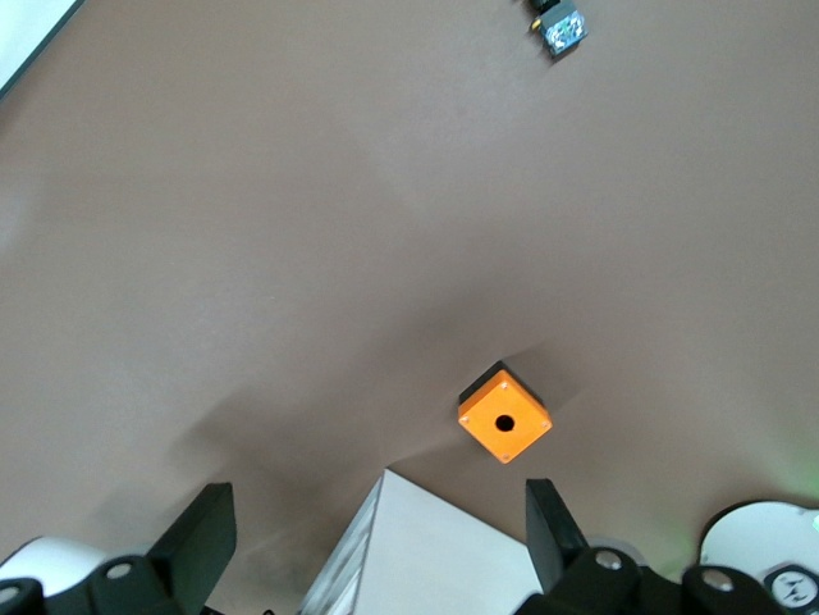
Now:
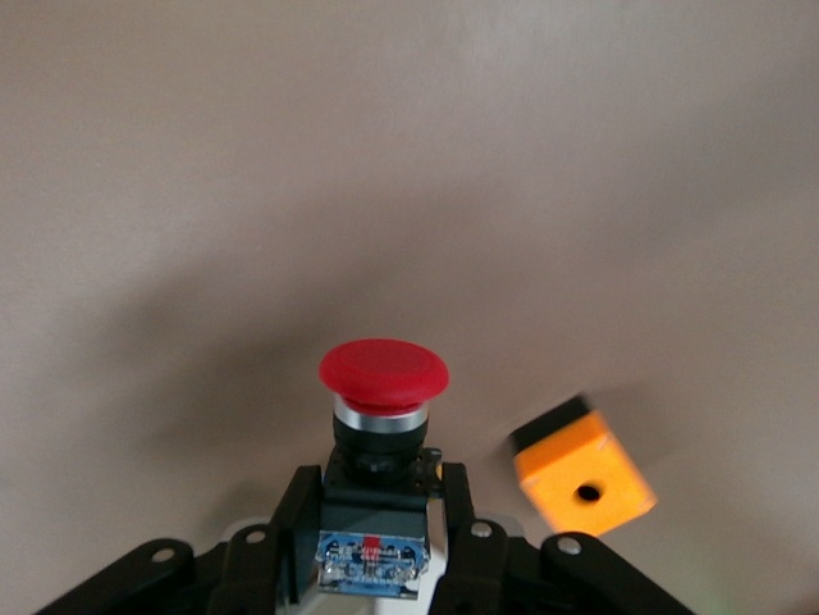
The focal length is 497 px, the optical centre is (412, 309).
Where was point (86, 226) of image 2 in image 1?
[170, 297]
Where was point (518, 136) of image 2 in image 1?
[417, 200]
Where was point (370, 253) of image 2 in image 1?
[341, 286]
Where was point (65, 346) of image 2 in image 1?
[165, 376]
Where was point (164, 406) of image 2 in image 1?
[229, 408]
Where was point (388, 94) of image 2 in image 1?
[334, 189]
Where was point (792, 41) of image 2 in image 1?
[570, 115]
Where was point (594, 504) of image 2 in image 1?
[510, 431]
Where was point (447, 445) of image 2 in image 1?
[417, 410]
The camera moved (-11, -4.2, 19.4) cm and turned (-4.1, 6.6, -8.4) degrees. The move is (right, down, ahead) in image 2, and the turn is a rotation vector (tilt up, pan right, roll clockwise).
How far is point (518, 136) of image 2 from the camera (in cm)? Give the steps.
Match in image 1: (417, 200)
Lens distortion: small
With the camera's turn undone = (417, 200) rotated by (4.1, -6.6, 8.4) degrees = (378, 159)
Parallax in x = 378 - 518 = -140 px
Pixels from centre = 378 - 412 = -34 px
Depth = (focal length · move right - pixels from centre · move ahead) / parallax = (497 · (-11) - (-34) · 19.4) / (-140) = (-5467 - (-659.6)) / (-140) = -4807.4 / (-140) = 34.3 cm
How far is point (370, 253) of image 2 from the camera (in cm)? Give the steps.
Match in image 1: (341, 286)
Lens distortion: small
With the camera's turn undone = (341, 286) rotated by (4.1, -6.6, 8.4) degrees = (288, 235)
Parallax in x = 288 - 370 = -82 px
Pixels from centre = 288 - 412 = -124 px
Depth = (focal length · move right - pixels from centre · move ahead) / parallax = (497 · (-11) - (-124) · 19.4) / (-82) = (-5467 - (-2405.6)) / (-82) = -3061.4 / (-82) = 37.3 cm
